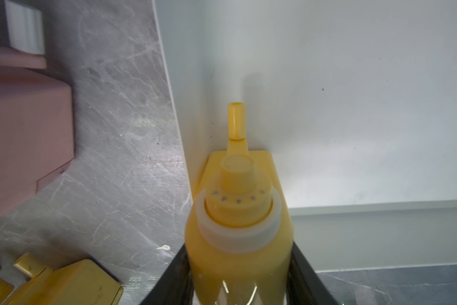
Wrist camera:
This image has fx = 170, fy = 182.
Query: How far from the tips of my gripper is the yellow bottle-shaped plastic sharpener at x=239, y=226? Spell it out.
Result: Thirty-nine millimetres.
